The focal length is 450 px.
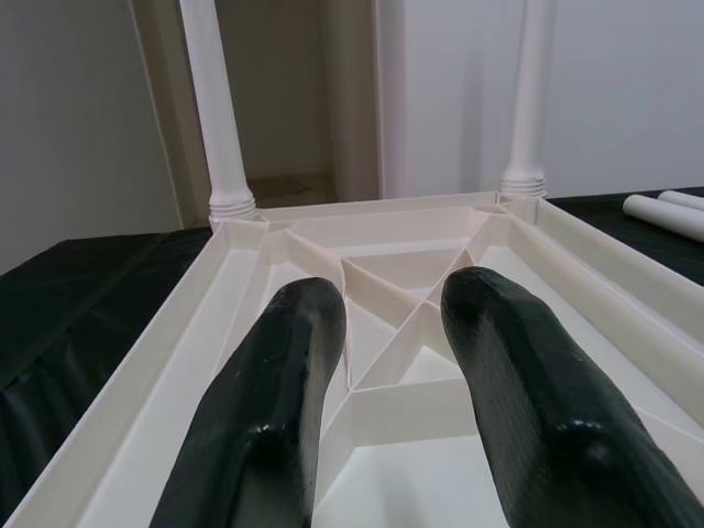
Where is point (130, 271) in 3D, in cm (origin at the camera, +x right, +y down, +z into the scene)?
(-22.1, 0.7, 44.0)

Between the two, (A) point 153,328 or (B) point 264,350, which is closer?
(B) point 264,350

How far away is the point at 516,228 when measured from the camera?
40.6 cm

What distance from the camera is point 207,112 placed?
0.428m

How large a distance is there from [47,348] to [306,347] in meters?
0.326

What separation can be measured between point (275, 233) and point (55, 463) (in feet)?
0.853

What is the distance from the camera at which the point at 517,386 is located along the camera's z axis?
0.211 feet

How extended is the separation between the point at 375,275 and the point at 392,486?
16.8 cm

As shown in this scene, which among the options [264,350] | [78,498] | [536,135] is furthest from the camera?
[536,135]

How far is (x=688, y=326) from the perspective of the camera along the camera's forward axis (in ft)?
0.838

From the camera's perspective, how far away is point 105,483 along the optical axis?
18.1 cm

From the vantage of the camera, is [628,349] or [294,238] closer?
[628,349]

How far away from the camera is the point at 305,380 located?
2.52 inches

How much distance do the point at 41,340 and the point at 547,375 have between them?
14.81 inches

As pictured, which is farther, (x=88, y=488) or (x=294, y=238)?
(x=294, y=238)

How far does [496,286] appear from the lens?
85 mm

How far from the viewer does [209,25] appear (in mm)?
407

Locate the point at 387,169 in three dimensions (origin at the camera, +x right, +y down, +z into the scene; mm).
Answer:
(58, -166, 787)

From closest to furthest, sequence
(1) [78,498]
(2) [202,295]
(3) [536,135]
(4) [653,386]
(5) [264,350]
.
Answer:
(5) [264,350], (1) [78,498], (4) [653,386], (2) [202,295], (3) [536,135]

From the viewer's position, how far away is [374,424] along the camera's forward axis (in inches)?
7.71

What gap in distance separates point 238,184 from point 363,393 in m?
0.323

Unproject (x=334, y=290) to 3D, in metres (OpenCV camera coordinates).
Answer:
(-0.004, 0.006, 0.098)

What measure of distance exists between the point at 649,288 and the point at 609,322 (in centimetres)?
5.1
